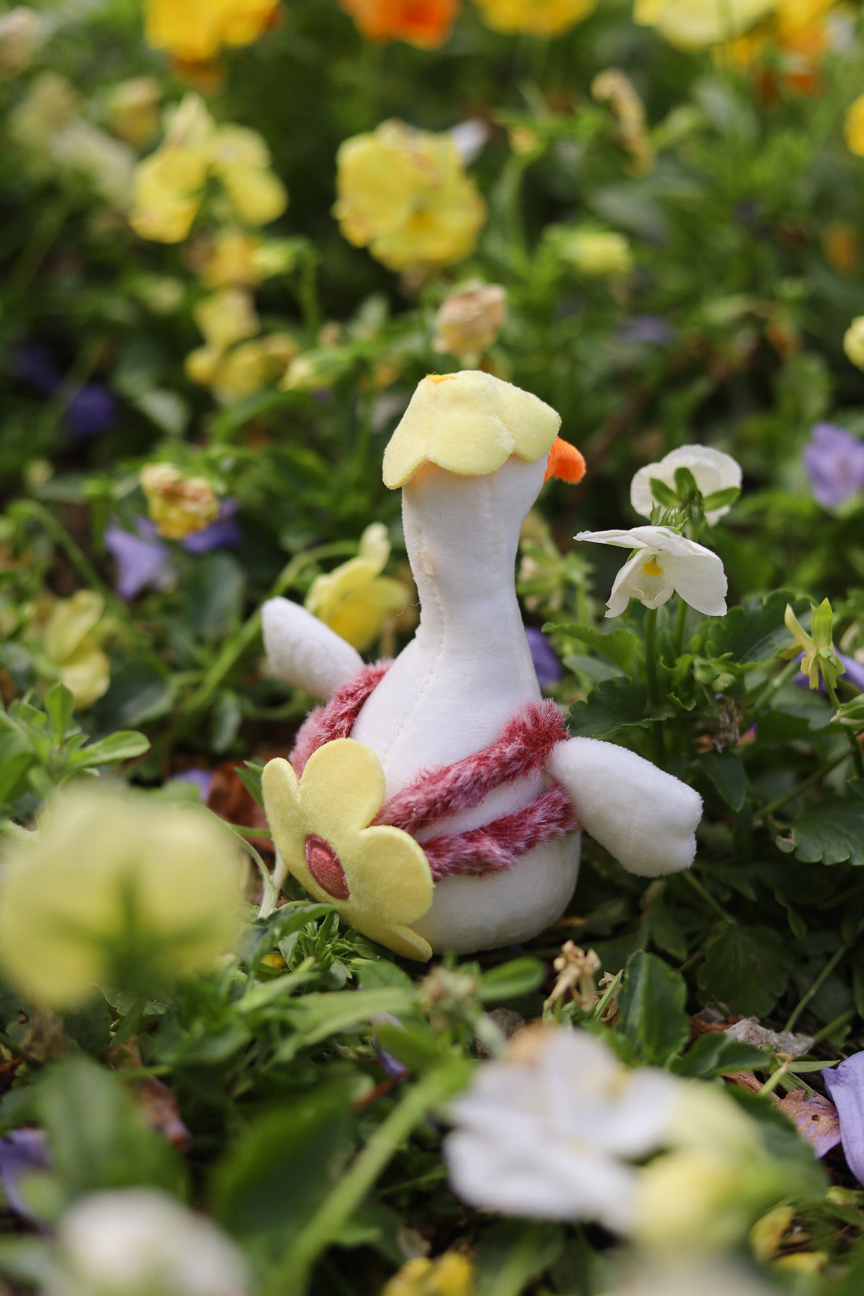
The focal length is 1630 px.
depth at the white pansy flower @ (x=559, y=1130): 312 mm
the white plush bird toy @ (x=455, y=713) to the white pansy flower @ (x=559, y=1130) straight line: 134 mm
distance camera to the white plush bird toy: 420 mm
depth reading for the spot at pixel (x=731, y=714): 443 mm
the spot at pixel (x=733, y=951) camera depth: 454 mm
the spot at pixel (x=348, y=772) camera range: 411 mm
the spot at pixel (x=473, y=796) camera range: 411 mm
